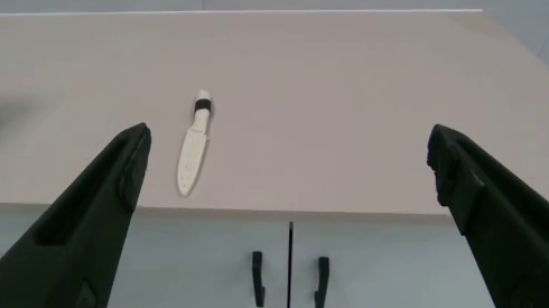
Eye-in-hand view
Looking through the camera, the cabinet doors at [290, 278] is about 49.8 centimeters away.
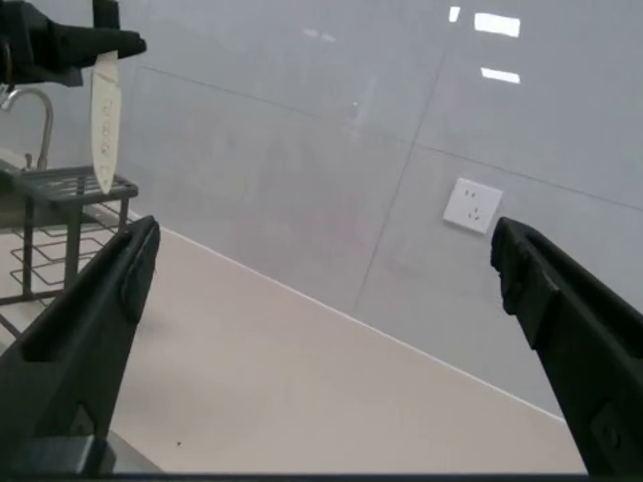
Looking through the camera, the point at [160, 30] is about 104.1 centimeters away.
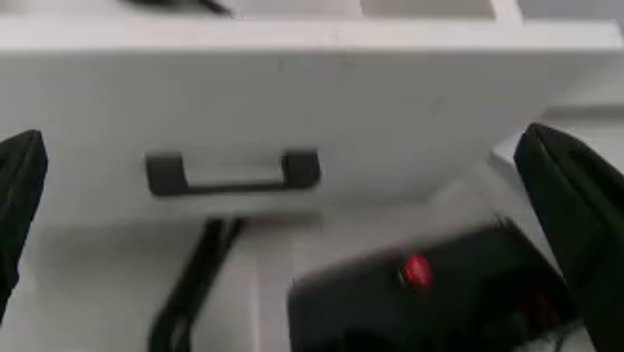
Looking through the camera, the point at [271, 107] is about 31.2 centimeters away.
